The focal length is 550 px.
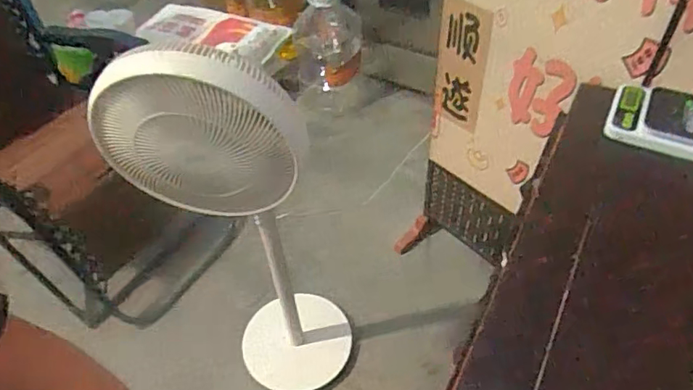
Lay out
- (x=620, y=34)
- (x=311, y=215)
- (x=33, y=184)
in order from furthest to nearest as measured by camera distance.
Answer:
(x=311, y=215) → (x=33, y=184) → (x=620, y=34)

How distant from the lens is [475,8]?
1.260m

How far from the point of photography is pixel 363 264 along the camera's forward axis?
1886 millimetres

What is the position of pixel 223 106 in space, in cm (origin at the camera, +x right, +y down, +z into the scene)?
(-17.4, -12.4, 77.7)

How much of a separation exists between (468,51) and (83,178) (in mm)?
1083

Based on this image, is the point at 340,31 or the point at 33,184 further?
the point at 340,31

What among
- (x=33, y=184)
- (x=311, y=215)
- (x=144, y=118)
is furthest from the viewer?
(x=311, y=215)

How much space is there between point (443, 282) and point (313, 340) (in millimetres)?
486

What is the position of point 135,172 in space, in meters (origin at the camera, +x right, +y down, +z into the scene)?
(-0.355, -0.037, 0.923)

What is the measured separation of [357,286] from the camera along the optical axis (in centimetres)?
190.4

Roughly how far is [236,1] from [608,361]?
8.212 feet

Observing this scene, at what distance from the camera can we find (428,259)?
1.834 meters

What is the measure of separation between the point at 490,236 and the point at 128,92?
121.5 cm

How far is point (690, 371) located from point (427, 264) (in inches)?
45.07

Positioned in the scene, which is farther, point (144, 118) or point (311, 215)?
point (311, 215)

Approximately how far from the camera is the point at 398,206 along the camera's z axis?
1.814 m

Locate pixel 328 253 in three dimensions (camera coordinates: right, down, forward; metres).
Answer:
(-0.062, 0.201, 1.864)

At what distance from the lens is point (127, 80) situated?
75.6 centimetres

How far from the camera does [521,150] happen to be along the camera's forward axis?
1391mm

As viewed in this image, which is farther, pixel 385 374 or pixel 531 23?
pixel 385 374

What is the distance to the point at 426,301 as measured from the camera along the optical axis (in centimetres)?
184.4

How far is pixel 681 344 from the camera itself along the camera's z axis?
0.722m

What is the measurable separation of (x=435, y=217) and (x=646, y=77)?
86.9cm
